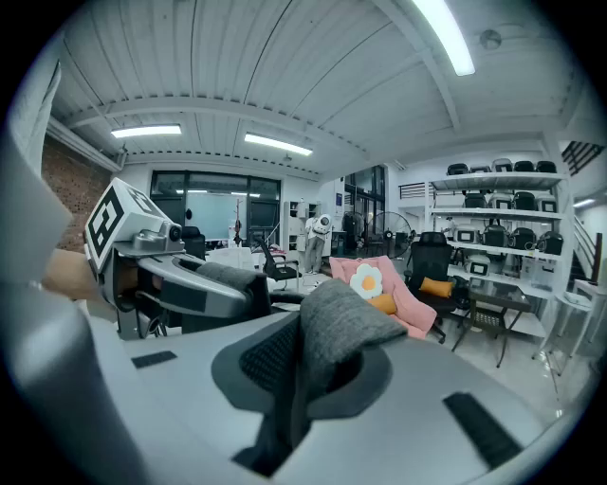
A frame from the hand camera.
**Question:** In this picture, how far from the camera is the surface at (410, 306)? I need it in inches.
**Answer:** It's 36.2 inches away.

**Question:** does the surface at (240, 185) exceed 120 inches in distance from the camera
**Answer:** Yes.

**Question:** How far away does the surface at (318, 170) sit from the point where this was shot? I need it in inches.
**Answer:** Roughly 165.6 inches from the viewpoint.

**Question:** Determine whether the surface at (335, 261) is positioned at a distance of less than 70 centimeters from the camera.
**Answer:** No.

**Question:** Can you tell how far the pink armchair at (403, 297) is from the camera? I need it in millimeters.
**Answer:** 1014 millimeters or so.

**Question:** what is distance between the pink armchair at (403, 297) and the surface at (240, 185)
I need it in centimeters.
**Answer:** Estimated: 434.3 centimeters.

